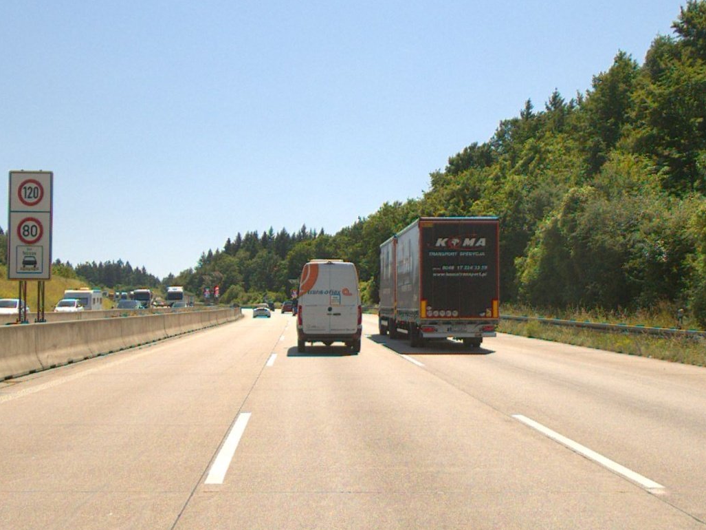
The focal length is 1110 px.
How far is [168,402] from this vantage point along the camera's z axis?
17.2 meters

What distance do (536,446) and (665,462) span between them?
1528 millimetres

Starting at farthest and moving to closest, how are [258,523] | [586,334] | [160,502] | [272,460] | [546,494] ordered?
[586,334] > [272,460] > [546,494] > [160,502] > [258,523]

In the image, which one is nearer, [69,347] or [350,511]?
[350,511]

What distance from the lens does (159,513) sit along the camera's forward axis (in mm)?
8119

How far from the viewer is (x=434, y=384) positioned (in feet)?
69.4

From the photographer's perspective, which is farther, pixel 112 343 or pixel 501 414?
pixel 112 343

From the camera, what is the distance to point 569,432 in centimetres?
1337

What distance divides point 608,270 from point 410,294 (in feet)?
57.4

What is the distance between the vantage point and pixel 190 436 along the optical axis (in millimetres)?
12662

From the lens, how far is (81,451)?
11.4 meters

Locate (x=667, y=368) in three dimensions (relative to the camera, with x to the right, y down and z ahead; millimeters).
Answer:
(7286, 2286, 25810)

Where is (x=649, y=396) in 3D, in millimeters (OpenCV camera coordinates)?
(4912, 2080, 18442)

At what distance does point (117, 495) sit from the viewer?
8.85 metres

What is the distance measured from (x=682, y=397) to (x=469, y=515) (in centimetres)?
1125

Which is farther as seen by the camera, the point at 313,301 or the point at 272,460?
the point at 313,301

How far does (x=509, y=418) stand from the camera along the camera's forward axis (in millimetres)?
14813

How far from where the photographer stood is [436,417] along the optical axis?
14.9 meters

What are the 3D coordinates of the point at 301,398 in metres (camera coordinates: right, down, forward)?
(-0.84, 2.07, 17.98)

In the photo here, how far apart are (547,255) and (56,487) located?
54848mm

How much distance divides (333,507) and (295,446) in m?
3.63

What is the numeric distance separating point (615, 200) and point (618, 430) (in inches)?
1530

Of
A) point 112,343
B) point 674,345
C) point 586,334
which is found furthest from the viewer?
point 586,334
